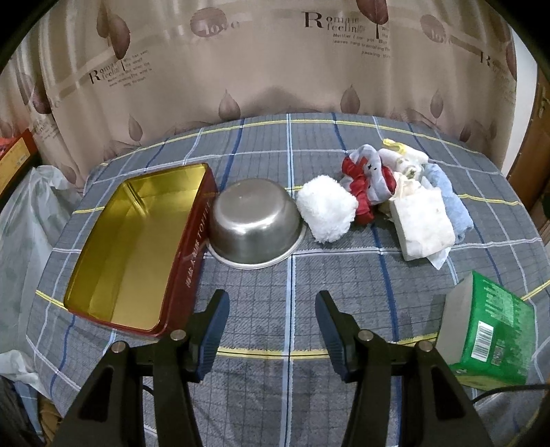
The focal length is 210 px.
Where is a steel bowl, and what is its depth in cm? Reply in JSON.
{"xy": [256, 222], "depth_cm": 21.6}
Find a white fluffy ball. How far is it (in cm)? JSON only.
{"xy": [326, 211], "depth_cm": 21.1}
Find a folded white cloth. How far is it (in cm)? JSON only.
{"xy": [422, 220], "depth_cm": 18.8}
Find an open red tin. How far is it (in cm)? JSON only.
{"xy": [193, 248], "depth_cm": 21.6}
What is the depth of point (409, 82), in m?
0.32
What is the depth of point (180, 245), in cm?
19.2
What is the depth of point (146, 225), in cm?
28.4
